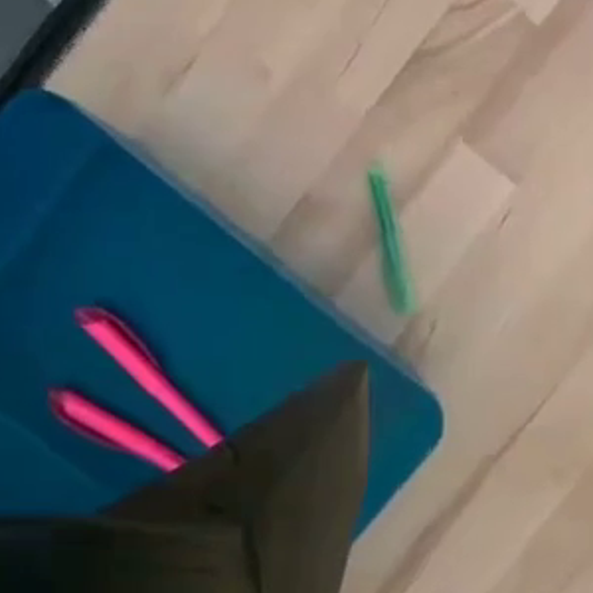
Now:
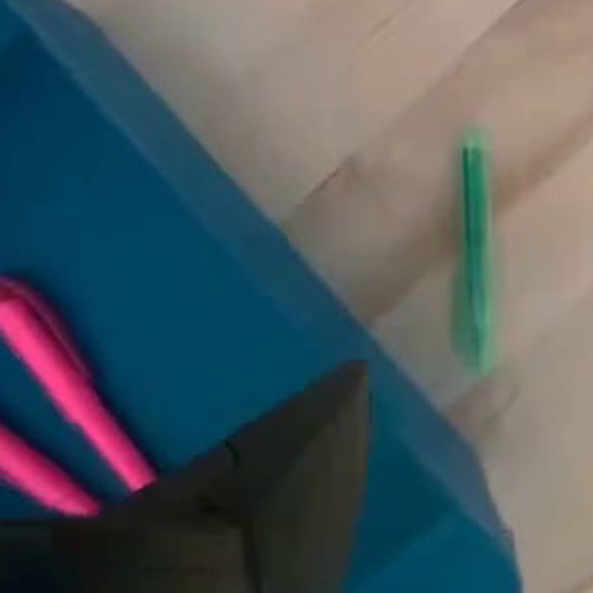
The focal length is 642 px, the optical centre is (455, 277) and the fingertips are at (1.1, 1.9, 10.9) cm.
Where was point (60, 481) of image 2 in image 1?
[149, 443]
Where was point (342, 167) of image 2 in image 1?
[301, 201]
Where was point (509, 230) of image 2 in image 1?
[407, 223]
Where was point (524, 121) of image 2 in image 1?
[404, 156]
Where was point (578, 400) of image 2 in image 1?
[474, 322]
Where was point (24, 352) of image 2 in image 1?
[115, 355]
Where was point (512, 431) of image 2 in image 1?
[438, 349]
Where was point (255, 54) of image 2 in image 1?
[236, 144]
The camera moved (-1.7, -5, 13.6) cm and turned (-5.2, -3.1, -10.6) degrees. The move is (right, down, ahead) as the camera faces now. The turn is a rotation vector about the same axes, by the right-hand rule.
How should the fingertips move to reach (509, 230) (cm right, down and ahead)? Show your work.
Same point in image 1: (407, 223)
Lens distortion: small
With the camera's turn undone = (407, 223) rotated by (5.2, 3.1, 10.6) degrees = (458, 159)
Shift in y = 159 - 230 = -71 px
Pixels from centre = 159 - 277 = -118 px
Depth = (focal length * move down - pixels from centre * move ahead) / shift = (642 * (-5) - (-118) * 13.6) / (-71) = (-3210 - (-1604.8)) / (-71) = -1605.2 / (-71) = 22.6 cm
Right of the camera = (x - centre x) * depth / focal length = (509 - 455) * 22.6 / 642 = 1.9 cm
Down from the camera = (y - centre y) * depth / focal length = (230 - 277) * 22.6 / 642 = -1.7 cm
From the fingertips = (right, down, depth) - fingertips = (1.9, -1.7, 22.6) - (1.1, 1.9, 10.9) = (0.8, -3.6, 11.7) cm
Is that point where the fingertips would close? no
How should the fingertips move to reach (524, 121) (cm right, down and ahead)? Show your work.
Same point in image 1: (404, 156)
Lens distortion: small
With the camera's turn undone = (404, 156) rotated by (5.2, 3.1, 10.6) degrees = (467, 91)
Shift in x = 467 - 524 = -57 px
Pixels from centre = 467 - 455 = 12 px
Depth = (focal length * move right - pixels from centre * move ahead) / shift = (642 * (-1.7) - 12 * 13.6) / (-57) = (-1091.4 - 163.2) / (-57) = -1254.6 / (-57) = 22.0 cm
Right of the camera = (x - centre x) * depth / focal length = (524 - 455) * 22.0 / 642 = 2.4 cm
Down from the camera = (y - centre y) * depth / focal length = (121 - 277) * 22.0 / 642 = -5.3 cm
From the fingertips = (right, down, depth) - fingertips = (2.4, -5.3, 22.0) - (1.1, 1.9, 10.9) = (1.3, -7.2, 11.1) cm
Is that point where the fingertips would close? no
